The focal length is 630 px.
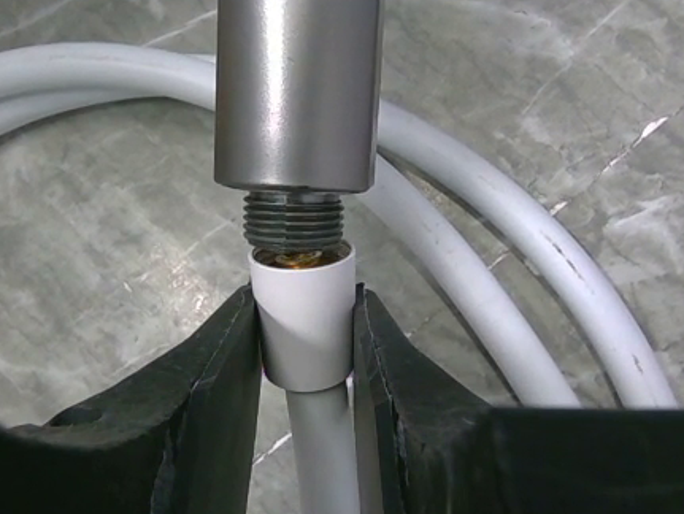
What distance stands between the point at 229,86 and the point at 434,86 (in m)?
0.107

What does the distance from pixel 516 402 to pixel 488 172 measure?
71mm

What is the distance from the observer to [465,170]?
0.189 metres

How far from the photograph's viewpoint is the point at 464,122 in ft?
0.661

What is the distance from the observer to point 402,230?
0.187m

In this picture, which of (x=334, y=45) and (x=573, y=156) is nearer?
(x=334, y=45)

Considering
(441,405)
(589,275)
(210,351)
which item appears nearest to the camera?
(441,405)

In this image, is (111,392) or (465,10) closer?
(111,392)

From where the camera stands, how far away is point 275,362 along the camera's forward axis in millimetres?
133

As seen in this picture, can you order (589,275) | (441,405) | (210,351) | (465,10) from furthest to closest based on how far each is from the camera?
(465,10) > (589,275) > (210,351) > (441,405)

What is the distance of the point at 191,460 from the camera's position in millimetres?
75

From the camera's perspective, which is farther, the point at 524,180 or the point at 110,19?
the point at 110,19

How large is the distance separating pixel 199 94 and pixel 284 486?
0.125 meters

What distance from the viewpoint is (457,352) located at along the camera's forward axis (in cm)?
19.6

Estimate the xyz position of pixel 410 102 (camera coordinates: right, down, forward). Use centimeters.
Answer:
(2.3, -5.1, 20.4)

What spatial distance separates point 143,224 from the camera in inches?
8.36

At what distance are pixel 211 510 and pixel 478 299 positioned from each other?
4.37 inches

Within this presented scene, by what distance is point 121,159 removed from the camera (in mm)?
215

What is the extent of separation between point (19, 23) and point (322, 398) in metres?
0.188

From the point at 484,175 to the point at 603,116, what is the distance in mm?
45

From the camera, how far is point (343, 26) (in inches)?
4.23

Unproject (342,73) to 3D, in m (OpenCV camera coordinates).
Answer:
(0.000, -0.033, 0.109)

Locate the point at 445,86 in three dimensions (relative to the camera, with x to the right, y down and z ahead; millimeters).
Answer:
(34, -56, 203)
